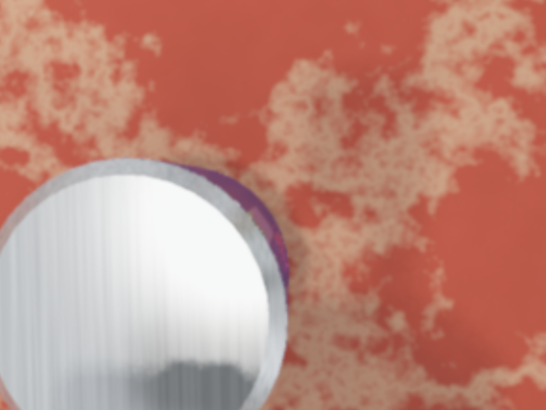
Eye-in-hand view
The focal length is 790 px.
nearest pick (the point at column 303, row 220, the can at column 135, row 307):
The can at column 135, row 307
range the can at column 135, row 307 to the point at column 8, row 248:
1.3 inches
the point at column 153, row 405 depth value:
7.0 inches
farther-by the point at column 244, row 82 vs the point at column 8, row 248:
4.2 inches
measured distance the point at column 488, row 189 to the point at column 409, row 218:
1.1 inches
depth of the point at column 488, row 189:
11.2 inches
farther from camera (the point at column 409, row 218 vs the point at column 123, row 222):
The point at column 409, row 218
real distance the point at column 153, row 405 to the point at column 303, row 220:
4.8 inches
